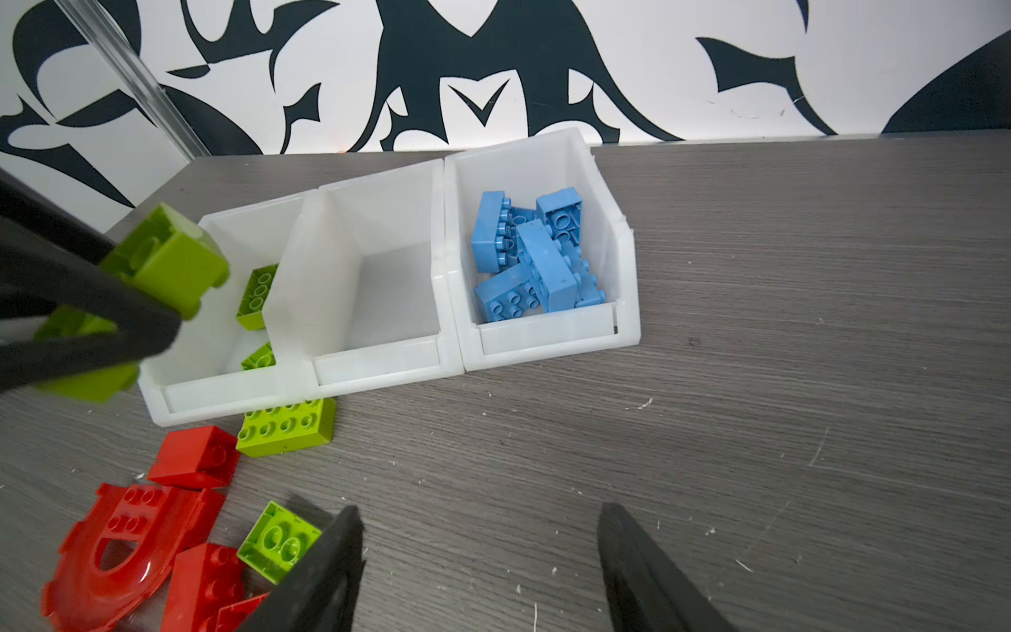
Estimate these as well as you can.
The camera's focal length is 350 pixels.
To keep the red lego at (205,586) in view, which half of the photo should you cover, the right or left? Right
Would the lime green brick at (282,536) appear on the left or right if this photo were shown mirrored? Right
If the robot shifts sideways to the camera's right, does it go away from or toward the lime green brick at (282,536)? Away from
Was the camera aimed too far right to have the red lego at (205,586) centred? Yes
